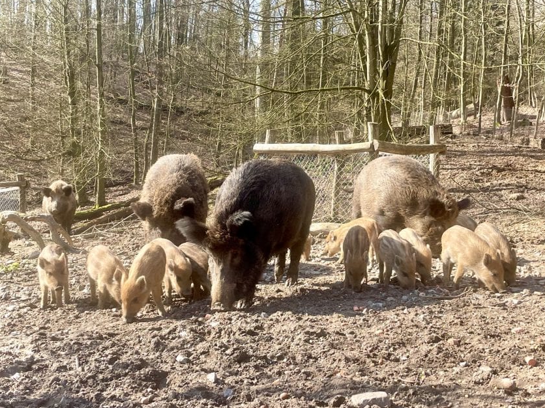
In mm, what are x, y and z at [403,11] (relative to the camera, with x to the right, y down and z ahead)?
(2823, -4147, 12218)

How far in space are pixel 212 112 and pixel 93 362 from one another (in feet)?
39.5

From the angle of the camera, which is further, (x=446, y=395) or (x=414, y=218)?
(x=414, y=218)

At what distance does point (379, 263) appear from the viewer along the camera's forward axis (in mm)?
6718

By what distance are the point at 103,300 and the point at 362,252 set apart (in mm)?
2806

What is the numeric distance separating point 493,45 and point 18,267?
33.1 metres

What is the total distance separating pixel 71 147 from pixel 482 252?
11.6 m

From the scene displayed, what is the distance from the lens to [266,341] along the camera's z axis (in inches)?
190

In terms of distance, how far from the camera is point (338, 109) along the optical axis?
13061 mm

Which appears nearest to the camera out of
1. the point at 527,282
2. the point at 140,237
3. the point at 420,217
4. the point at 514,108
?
the point at 527,282

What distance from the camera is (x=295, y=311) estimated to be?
5647mm

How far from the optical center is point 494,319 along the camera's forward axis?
5165 millimetres

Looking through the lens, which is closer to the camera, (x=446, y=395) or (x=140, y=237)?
(x=446, y=395)

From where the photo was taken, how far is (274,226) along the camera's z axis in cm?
617

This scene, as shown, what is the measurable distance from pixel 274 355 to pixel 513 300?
265 centimetres

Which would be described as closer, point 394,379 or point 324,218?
point 394,379

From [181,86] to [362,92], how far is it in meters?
12.1

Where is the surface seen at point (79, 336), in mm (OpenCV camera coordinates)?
(-1626, 1117, 4873)

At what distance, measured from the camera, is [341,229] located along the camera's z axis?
8187 mm

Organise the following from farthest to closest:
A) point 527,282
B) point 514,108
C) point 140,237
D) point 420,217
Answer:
point 514,108 > point 140,237 > point 420,217 > point 527,282

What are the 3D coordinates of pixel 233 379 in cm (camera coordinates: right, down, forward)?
(-28, 127, 415)

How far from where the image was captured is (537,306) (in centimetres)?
549

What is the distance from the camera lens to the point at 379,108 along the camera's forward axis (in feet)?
40.1
